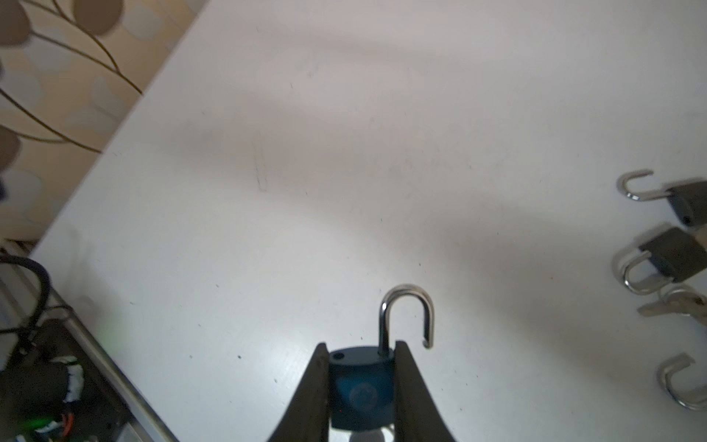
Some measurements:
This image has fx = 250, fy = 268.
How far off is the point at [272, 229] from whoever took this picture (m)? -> About 0.301 m.
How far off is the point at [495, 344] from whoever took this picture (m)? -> About 0.212 m.
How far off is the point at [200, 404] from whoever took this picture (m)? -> About 0.260 m.
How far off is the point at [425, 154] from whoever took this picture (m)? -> About 0.280 m.
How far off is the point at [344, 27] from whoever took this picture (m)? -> About 0.373 m.
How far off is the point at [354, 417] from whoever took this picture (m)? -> About 0.065 m.
